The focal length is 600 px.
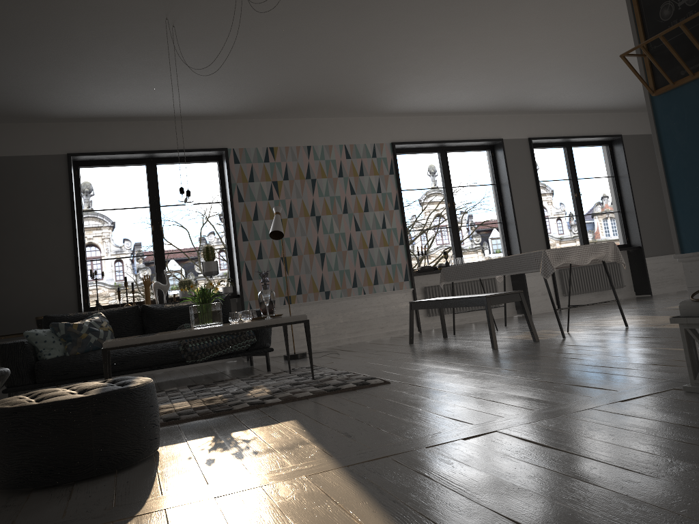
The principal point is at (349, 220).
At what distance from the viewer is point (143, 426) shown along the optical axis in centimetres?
263

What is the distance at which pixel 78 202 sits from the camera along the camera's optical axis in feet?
23.2

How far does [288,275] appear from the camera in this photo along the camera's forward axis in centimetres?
759

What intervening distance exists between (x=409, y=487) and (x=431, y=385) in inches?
72.4

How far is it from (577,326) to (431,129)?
363cm

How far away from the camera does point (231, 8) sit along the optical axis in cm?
485

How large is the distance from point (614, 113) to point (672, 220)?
7.57 meters

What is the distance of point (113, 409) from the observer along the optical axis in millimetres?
2519

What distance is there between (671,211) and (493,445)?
5.34ft

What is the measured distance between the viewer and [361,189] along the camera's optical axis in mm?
8120

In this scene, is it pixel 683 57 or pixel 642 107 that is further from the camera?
pixel 642 107

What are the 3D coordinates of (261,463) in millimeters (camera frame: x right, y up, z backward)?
(-346, -950, -2361)

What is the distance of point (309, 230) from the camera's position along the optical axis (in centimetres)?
778

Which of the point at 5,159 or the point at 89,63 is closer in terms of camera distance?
the point at 89,63

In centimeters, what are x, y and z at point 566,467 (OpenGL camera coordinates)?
(67, -75, -185)

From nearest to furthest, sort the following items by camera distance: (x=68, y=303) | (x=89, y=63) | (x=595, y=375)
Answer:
(x=595, y=375) < (x=89, y=63) < (x=68, y=303)

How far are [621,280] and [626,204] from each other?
48.6 inches

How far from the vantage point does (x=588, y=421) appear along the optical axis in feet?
7.70

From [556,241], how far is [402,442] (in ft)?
155

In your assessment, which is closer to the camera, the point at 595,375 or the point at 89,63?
the point at 595,375

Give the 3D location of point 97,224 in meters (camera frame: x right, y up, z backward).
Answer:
(-14.97, -0.24, -35.84)

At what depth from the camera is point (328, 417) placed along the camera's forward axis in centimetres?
312

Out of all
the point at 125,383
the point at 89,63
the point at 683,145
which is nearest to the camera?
the point at 125,383
